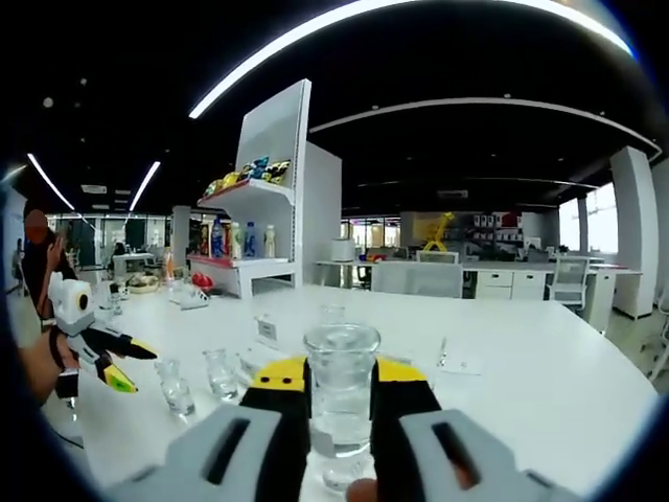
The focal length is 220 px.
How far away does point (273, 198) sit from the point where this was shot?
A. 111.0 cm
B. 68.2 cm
A

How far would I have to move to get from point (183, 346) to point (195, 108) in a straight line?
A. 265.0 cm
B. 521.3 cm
A

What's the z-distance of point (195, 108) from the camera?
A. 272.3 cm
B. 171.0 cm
B

